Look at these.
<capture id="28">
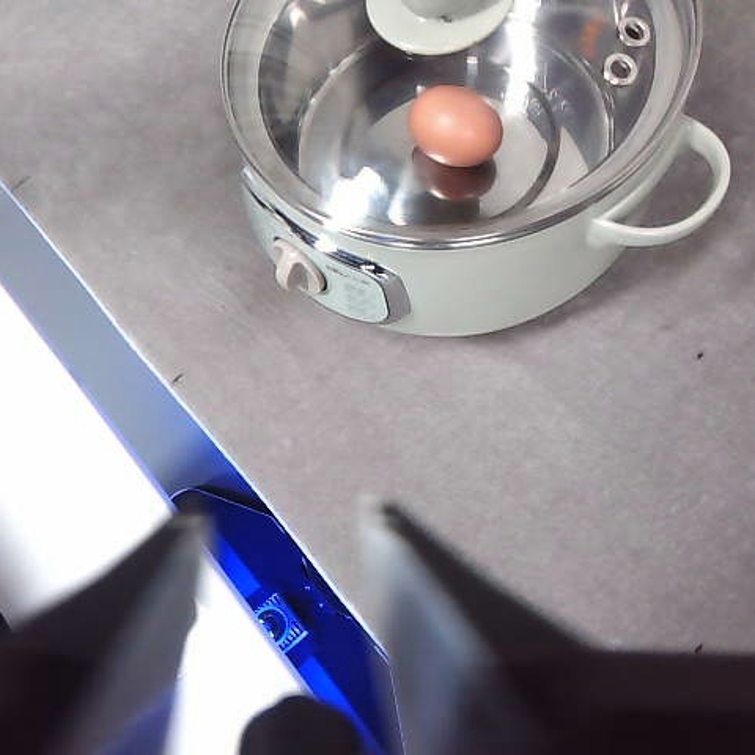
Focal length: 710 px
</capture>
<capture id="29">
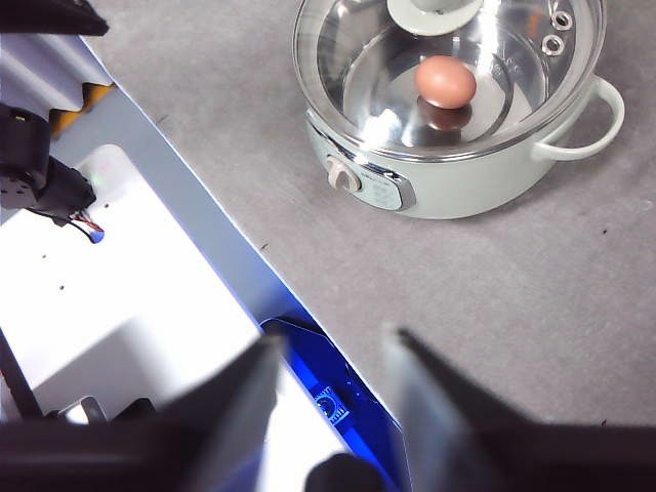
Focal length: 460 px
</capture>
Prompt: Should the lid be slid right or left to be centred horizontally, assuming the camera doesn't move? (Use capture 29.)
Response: Left

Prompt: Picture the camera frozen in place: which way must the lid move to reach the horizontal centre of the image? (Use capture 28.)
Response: Left

